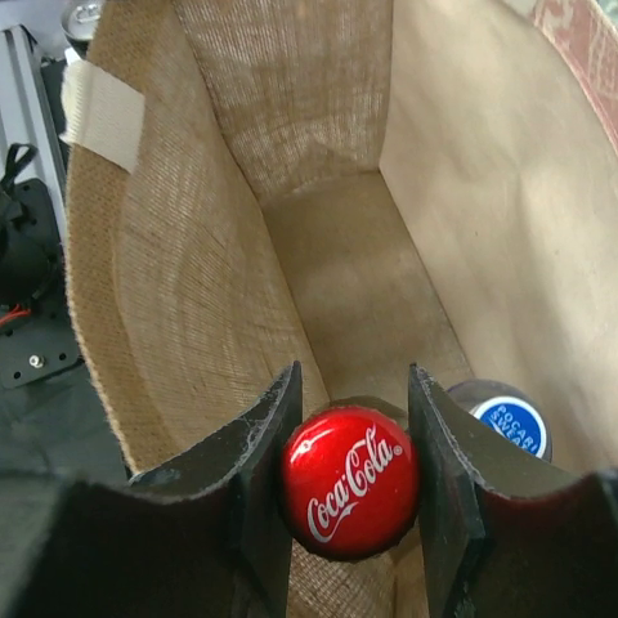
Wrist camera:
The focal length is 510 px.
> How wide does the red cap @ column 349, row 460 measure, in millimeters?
roughly 26 mm
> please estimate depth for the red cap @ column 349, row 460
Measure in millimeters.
roughly 94 mm
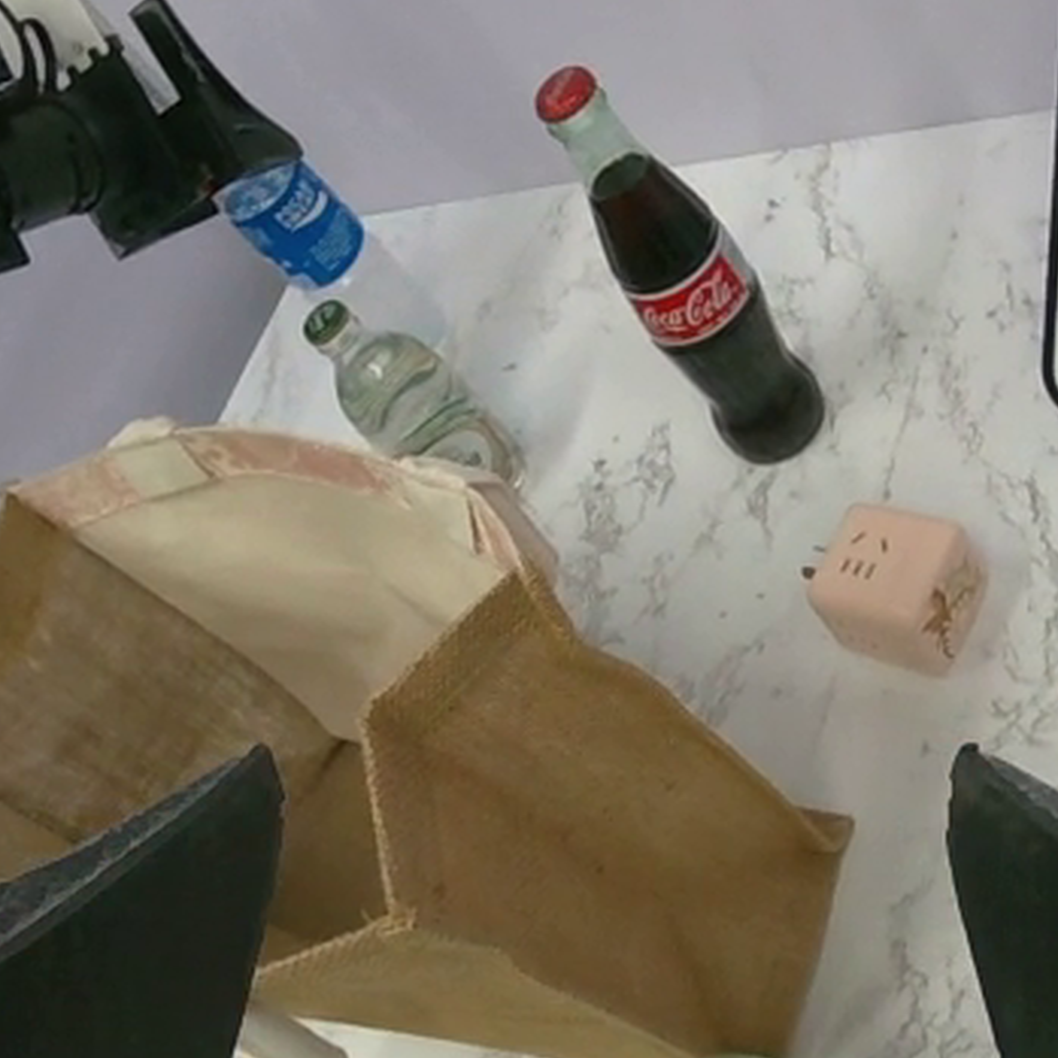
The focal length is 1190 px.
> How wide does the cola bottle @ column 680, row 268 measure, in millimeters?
roughly 53 mm
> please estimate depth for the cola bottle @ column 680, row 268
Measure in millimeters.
roughly 547 mm
